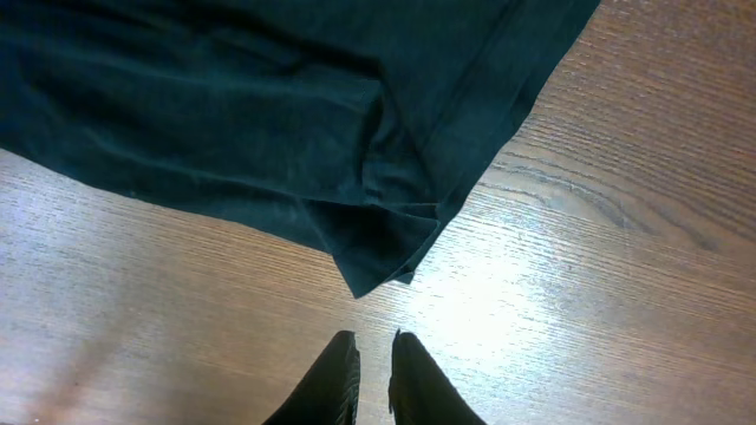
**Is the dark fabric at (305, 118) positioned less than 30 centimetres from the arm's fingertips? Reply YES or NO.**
YES

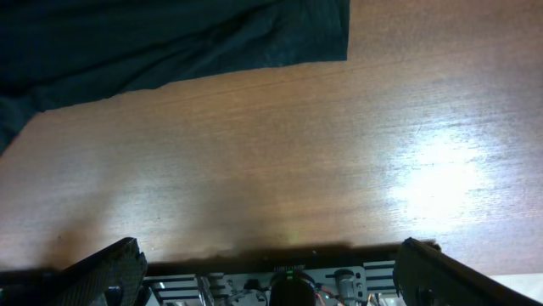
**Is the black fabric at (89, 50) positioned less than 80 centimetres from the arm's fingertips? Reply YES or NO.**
YES

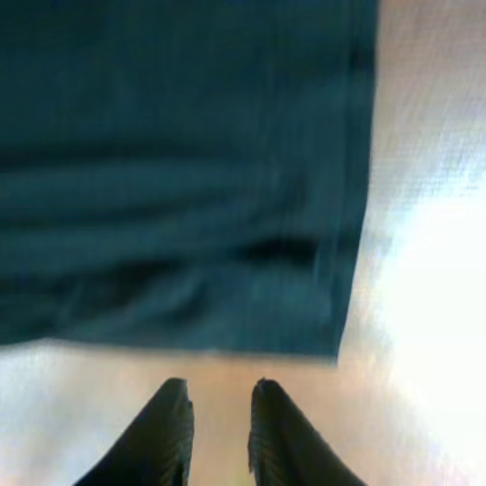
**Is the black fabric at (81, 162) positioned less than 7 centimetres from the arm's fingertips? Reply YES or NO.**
NO

